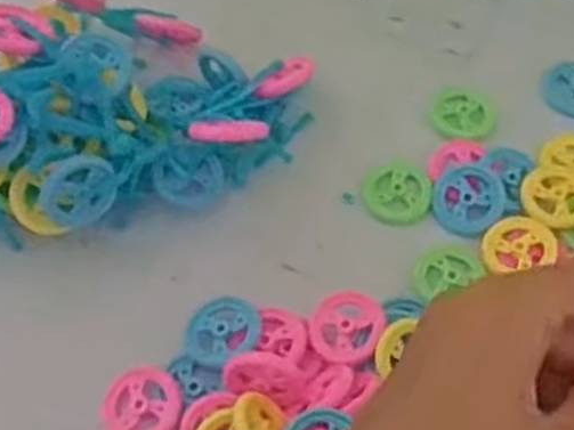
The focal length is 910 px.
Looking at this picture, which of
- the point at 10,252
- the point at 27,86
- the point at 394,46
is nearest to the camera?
the point at 27,86

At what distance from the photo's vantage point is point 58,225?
0.362 metres

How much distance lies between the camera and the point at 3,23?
35.9 centimetres

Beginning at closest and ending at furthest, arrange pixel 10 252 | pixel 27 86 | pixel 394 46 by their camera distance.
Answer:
1. pixel 27 86
2. pixel 10 252
3. pixel 394 46

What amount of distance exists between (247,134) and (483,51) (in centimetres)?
14.0

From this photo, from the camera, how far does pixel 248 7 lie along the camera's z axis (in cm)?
44.3

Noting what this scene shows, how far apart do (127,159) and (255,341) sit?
0.086 m

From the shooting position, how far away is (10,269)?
0.380 m

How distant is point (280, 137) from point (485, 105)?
94 millimetres

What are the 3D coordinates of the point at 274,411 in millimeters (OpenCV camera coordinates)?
(-4, 71, 330)

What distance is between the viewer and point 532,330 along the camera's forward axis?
0.242m

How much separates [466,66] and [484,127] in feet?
0.123

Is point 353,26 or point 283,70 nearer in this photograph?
point 283,70

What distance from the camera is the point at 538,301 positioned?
0.797 feet

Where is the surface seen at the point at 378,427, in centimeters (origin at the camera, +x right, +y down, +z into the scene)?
(2.4, 5.7, 24.4)

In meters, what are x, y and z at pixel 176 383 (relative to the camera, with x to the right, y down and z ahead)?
(-0.041, 0.063, 0.343)

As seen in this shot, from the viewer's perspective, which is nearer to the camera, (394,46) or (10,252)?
(10,252)

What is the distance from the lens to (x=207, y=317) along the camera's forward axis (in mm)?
351

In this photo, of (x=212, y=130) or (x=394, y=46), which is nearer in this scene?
(x=212, y=130)

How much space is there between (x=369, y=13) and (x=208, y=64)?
91mm

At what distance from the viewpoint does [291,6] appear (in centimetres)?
44.6

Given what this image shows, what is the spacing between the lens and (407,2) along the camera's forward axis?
17.57 inches

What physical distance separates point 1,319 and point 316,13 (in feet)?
0.664
